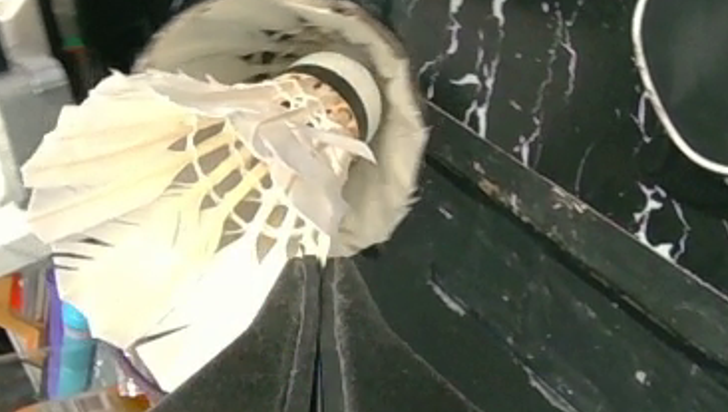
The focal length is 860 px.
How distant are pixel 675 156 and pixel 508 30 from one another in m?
0.120

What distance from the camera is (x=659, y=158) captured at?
40.0 centimetres

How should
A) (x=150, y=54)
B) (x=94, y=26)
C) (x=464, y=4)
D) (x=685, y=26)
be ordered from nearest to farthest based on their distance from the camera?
(x=150, y=54)
(x=94, y=26)
(x=685, y=26)
(x=464, y=4)

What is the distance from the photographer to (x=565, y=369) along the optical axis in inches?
18.13

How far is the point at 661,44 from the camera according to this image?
370mm

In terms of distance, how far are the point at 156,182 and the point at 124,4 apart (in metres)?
0.162

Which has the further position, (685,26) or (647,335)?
(647,335)

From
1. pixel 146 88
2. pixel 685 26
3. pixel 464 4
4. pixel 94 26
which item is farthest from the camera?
pixel 464 4

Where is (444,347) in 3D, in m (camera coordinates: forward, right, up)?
(0.525, 0.048, -0.084)

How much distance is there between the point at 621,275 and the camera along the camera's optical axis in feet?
1.430

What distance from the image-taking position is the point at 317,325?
0.355 feet

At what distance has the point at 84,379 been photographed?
1.000 m

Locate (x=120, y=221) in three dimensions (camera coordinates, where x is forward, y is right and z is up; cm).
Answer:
(16.3, -4.7, -0.3)

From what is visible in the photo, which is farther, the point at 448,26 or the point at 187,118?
the point at 448,26

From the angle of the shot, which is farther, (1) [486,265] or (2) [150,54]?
(1) [486,265]

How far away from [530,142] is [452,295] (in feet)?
0.367

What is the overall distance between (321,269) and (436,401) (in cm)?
5.1

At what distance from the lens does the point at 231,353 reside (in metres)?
0.098

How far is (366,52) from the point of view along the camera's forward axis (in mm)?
182

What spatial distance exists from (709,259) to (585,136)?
8.5 centimetres

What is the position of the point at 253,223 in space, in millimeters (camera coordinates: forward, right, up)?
(161, -21, -3)

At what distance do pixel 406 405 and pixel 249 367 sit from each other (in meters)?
0.019

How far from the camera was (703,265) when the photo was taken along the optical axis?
0.390 m
